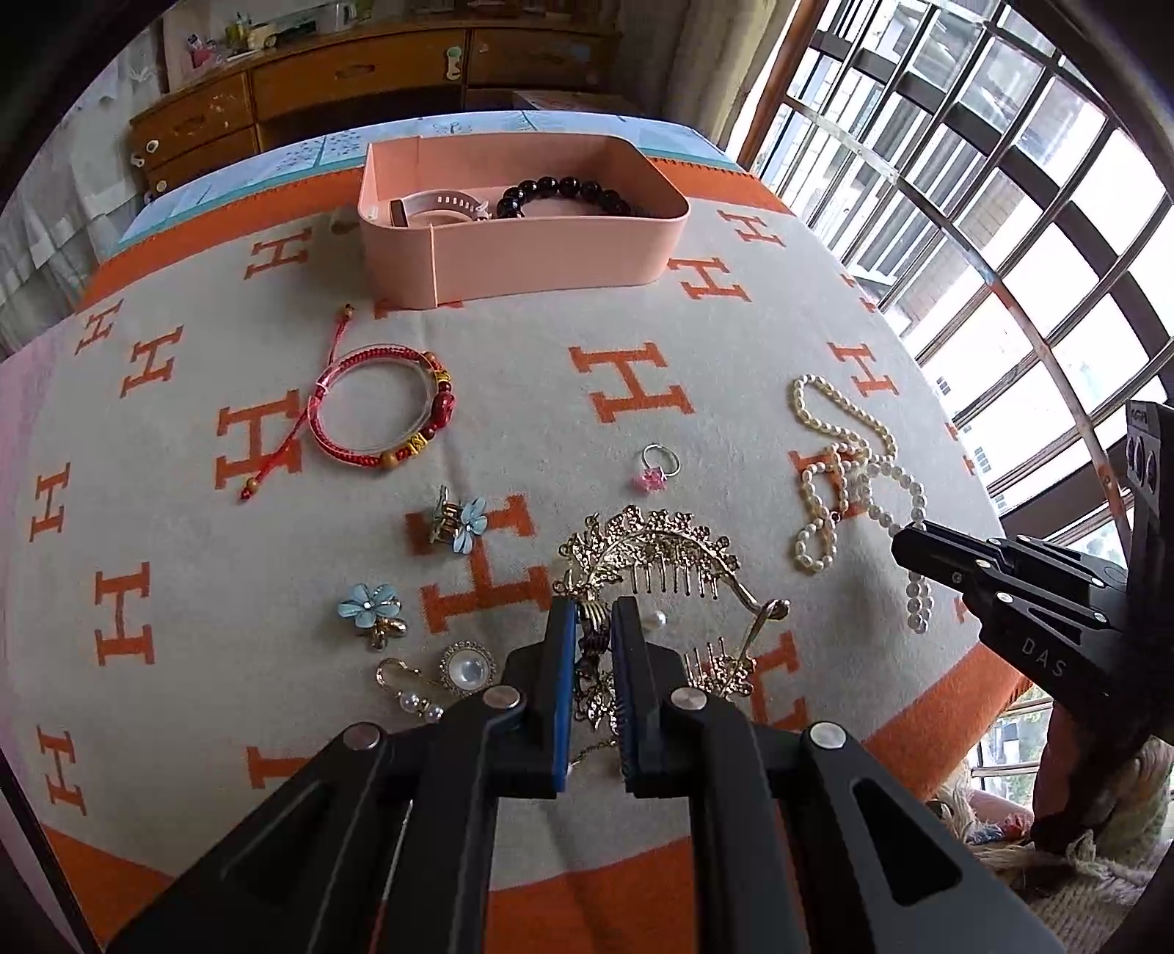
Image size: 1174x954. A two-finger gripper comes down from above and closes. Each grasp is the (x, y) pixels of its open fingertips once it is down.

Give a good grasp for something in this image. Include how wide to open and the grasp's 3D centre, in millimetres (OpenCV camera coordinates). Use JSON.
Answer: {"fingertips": [[306, 384], [464, 426]], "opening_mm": 80, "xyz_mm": [-86, -40, 172]}

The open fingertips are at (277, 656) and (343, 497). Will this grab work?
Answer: No

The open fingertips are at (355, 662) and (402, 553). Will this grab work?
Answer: Yes

